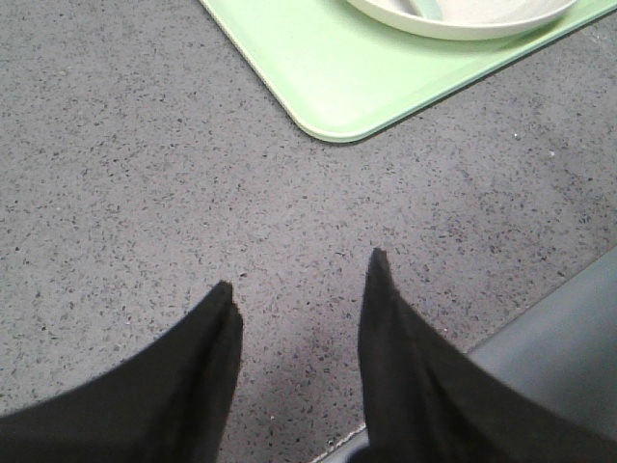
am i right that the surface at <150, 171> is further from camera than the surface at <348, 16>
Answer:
No.
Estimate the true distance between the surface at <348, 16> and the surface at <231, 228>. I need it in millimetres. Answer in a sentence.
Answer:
distance from the surface at <348, 16> to the surface at <231, 228> is roughly 198 millimetres
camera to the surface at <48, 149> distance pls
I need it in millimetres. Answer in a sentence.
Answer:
The camera sees the surface at <48, 149> at a depth of 300 millimetres.
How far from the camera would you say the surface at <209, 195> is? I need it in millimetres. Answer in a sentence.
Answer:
The camera sees the surface at <209, 195> at a depth of 286 millimetres.
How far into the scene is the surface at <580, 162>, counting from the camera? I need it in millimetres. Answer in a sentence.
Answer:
The camera sees the surface at <580, 162> at a depth of 304 millimetres.
